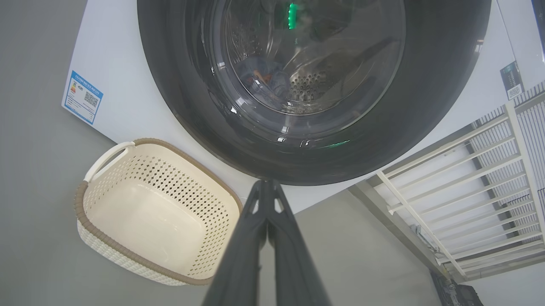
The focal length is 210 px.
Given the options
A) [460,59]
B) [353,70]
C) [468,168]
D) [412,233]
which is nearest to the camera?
[460,59]

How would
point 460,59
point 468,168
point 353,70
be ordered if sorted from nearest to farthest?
point 460,59 → point 353,70 → point 468,168

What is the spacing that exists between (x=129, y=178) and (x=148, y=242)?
0.481ft

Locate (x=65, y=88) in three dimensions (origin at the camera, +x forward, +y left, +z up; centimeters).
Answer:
(40.7, 42.5, 12.4)

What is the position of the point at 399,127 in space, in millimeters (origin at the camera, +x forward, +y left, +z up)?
(327, -202, 33)

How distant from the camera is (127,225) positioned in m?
0.43

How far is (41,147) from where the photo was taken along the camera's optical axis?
388 mm

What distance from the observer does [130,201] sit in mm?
458

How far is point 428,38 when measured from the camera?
0.26 meters

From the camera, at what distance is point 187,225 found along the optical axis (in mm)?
521

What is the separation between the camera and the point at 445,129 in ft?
1.18

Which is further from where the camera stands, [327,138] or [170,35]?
[327,138]

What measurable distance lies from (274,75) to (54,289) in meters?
0.50

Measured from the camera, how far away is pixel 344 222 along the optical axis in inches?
43.38

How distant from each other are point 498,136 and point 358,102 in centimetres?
127.1

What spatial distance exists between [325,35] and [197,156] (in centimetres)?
34.8

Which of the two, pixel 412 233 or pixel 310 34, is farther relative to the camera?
pixel 412 233

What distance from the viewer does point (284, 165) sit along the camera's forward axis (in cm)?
40.6

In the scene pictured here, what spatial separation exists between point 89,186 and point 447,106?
55.6 cm

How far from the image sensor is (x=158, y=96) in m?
0.38

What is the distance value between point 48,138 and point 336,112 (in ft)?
1.88

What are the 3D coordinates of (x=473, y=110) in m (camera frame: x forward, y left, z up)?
(0.330, -0.332, 0.063)

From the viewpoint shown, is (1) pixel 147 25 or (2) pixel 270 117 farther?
(2) pixel 270 117
